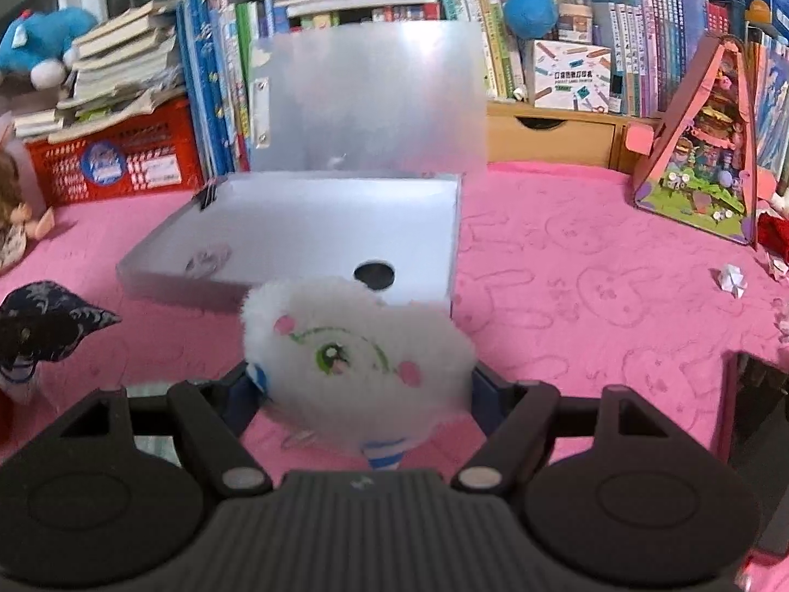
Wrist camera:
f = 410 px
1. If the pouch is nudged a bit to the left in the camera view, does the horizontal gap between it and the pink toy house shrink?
No.
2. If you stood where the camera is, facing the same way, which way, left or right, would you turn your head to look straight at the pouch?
Left.
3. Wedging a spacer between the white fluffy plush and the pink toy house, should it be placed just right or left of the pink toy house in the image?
Left.
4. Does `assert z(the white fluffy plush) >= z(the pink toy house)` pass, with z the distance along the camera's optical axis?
No.
